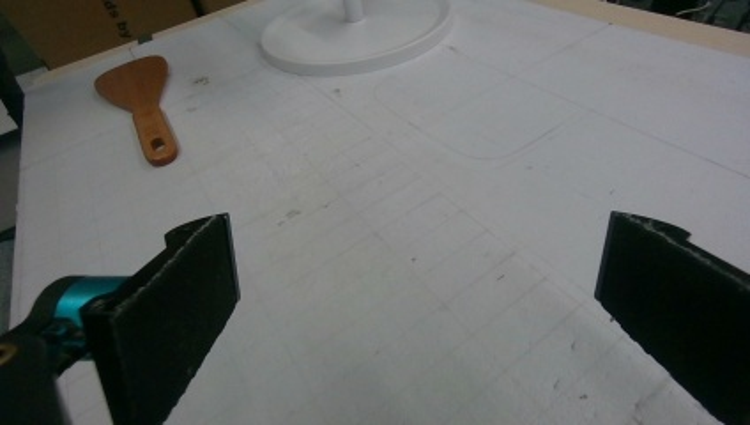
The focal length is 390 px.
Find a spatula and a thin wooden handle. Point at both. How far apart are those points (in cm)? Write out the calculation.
Spatula: pixel (131, 84), depth ≈ 39.3 cm
Thin wooden handle: pixel (149, 119), depth ≈ 33.4 cm
Offset across the image ≈ 7.4 cm
Depth offset = 39.3 − 33.4 = 5.9 cm
Total distance = √(offset across the image² + depth offset²) = √(7.4² + 5.9²) = 9.5 cm
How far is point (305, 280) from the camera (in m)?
0.204
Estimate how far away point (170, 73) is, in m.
0.416
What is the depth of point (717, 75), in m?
0.278
